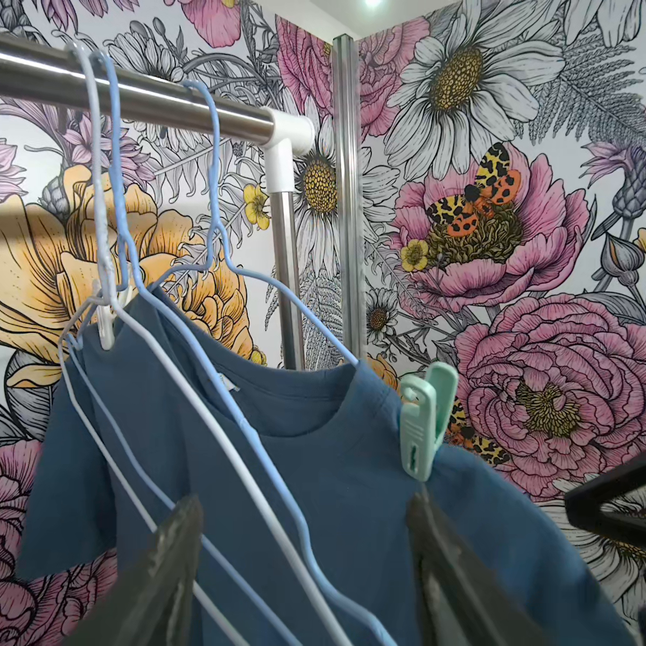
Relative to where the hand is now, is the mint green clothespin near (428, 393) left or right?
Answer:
Right
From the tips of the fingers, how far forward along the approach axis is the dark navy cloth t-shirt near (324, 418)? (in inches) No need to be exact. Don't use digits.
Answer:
Four inches
